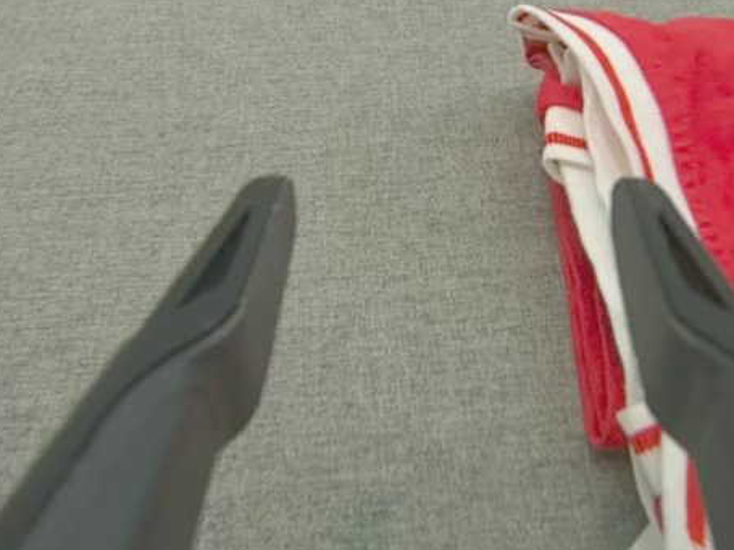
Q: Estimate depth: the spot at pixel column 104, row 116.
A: ~0.230 metres
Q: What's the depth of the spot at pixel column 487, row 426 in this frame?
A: ~0.165 metres
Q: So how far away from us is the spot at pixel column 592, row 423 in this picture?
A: ~0.162 metres
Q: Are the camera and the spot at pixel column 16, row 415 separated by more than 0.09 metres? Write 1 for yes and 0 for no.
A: 1
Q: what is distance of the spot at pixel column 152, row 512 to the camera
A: ~0.071 metres
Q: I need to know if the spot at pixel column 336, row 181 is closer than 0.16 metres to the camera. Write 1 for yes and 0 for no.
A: 0
